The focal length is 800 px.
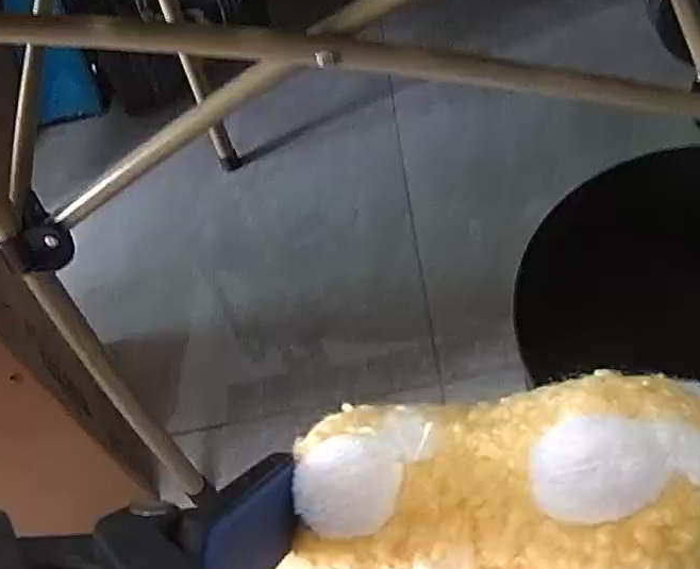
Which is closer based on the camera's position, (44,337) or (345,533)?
(345,533)

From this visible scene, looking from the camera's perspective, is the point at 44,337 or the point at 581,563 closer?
the point at 581,563

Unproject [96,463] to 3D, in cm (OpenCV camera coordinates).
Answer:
(-20.8, 14.0, 60.6)

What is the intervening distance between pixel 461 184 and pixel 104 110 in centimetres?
56.9

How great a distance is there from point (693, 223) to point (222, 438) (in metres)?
0.450

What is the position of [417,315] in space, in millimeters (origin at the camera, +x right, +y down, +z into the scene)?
(63, 29, 739)

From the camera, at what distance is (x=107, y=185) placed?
417 millimetres

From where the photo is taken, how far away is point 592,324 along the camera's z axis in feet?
1.545

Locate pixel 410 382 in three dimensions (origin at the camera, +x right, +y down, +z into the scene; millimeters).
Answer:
(52, 86, 694)

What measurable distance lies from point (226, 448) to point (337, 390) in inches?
4.49

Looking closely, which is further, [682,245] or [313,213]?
[313,213]

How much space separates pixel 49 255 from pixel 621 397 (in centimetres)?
38.9

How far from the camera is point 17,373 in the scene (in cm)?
51.5

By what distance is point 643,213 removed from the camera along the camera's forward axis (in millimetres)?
435

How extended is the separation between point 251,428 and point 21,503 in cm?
22.0

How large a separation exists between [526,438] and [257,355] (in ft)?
2.130

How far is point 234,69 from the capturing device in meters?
1.099

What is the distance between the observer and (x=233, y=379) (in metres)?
0.747

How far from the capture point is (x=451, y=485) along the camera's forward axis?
12.0cm

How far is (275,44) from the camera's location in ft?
1.123

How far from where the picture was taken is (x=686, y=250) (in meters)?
0.458

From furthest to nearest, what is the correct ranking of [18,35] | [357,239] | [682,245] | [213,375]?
[357,239], [213,375], [682,245], [18,35]

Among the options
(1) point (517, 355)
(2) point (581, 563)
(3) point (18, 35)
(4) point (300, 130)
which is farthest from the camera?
(4) point (300, 130)
